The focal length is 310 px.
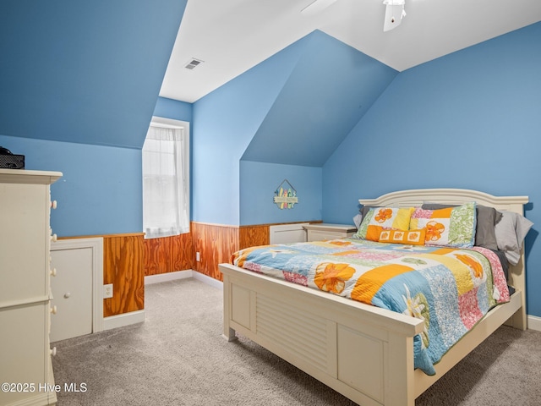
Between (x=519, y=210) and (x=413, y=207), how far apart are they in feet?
2.63

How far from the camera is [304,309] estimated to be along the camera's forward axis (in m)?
1.75

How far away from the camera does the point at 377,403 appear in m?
1.39

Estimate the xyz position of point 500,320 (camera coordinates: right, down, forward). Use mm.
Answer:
(1629, 828, 2193)

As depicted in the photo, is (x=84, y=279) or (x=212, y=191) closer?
(x=84, y=279)

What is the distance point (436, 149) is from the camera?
3.21 m

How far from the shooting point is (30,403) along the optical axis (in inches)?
58.2

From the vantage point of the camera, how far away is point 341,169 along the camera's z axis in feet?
13.6

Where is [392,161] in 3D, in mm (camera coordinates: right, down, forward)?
(1418, -486, 3602)

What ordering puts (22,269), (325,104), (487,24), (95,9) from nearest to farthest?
(22,269) < (95,9) < (487,24) < (325,104)

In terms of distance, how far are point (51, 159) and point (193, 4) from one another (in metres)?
1.55

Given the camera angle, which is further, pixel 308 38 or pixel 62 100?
pixel 308 38

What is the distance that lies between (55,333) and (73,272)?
1.51ft

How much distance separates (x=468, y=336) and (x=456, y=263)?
0.41m

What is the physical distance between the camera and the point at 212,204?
13.2 ft

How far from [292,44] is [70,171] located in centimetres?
217

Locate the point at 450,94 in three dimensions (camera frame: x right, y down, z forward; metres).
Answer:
(1.80, -1.09, 3.12)

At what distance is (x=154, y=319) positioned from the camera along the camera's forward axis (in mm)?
2814

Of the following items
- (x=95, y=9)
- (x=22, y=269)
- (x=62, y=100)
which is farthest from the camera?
(x=62, y=100)

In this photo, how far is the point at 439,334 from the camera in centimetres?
153

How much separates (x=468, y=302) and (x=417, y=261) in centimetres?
38

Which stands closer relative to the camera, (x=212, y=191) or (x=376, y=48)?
(x=376, y=48)

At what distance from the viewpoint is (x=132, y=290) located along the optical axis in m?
2.69
